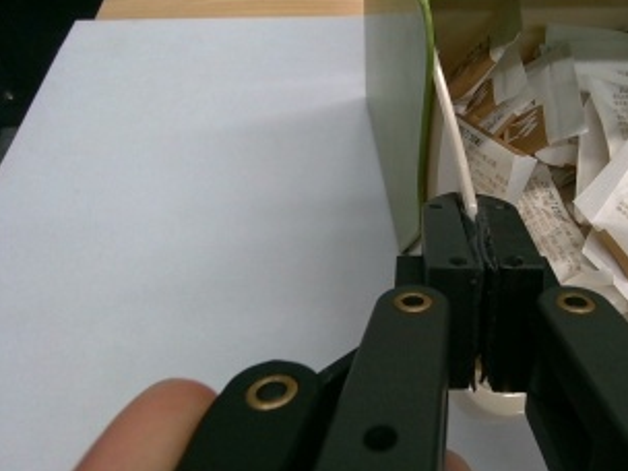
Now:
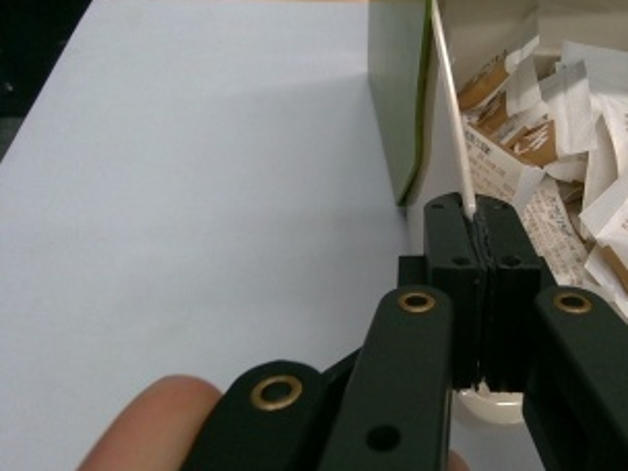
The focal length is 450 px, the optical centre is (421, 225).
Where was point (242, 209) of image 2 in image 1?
[234, 261]
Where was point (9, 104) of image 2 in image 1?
[8, 114]
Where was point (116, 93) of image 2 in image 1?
[98, 132]
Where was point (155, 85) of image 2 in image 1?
[140, 120]
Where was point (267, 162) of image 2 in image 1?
[260, 205]
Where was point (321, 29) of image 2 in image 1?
[315, 48]
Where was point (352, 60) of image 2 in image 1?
[349, 84]
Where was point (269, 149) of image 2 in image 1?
[262, 190]
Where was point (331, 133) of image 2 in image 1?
[328, 168]
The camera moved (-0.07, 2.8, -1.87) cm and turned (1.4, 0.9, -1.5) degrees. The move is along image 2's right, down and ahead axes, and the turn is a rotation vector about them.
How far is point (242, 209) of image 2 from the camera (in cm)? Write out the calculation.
In image 1: (234, 261)
Lens distortion: small
Corrected for the turn = (234, 261) rotated by (-1.4, -0.9, 1.5) degrees = (224, 267)
Parallax in y = 267 − 209 = 58 px
Pixels from centre = 267 − 225 = 42 px
Depth = (focal length × move down − pixels from centre × move ahead) / parallax = (450 × 2.8 − 42 × (-1.87)) / 58 = (1260 − (-78.54)) / 58 = 1338.54 / 58 = 23.1 cm
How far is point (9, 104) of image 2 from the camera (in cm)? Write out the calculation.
In image 1: (8, 114)
Lens distortion: small
Corrected for the turn = (8, 114) rotated by (-1.4, -0.9, 1.5) degrees = (0, 113)
Parallax in x = 0 − 9 = -9 px, too small to triangulate
Estimated depth ≈ 110.8 cm
